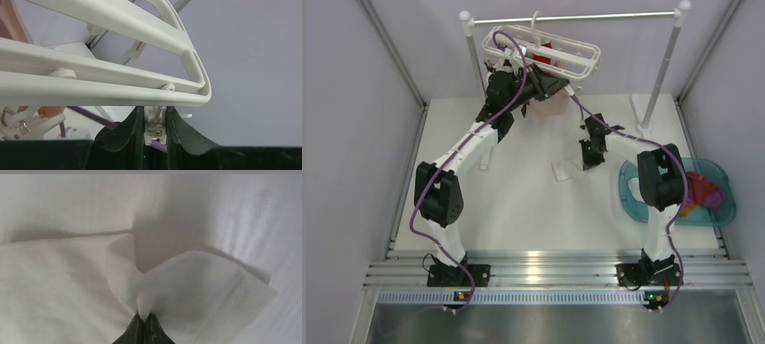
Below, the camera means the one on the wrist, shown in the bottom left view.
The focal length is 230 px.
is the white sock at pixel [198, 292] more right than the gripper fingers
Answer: yes
